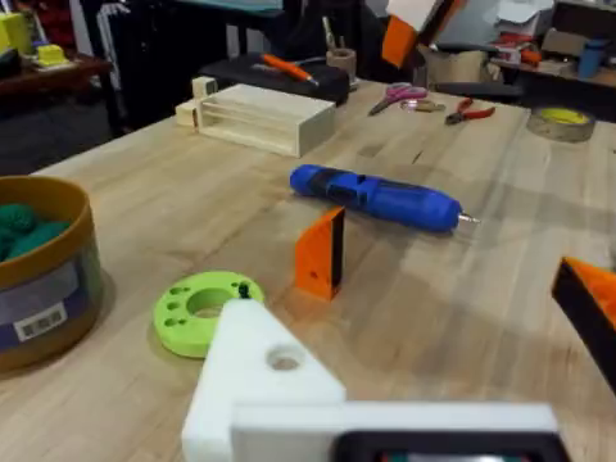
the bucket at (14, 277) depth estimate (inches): 12.3
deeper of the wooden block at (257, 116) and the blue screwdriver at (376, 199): wooden block
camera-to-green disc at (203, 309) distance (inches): 16.0
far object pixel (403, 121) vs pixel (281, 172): pixel (403, 121)
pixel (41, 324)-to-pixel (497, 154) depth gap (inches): 13.9
